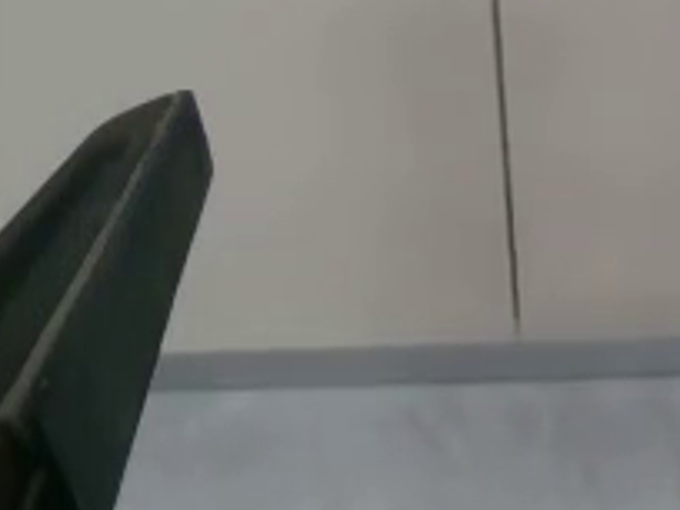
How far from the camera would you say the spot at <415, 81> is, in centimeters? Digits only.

62.8

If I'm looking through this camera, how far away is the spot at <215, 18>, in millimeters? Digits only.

612

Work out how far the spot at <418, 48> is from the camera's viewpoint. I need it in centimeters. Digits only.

61.2

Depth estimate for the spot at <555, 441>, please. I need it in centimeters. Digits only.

84.0

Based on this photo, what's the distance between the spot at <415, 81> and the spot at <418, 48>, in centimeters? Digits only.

2.3

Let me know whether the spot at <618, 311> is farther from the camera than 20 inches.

yes

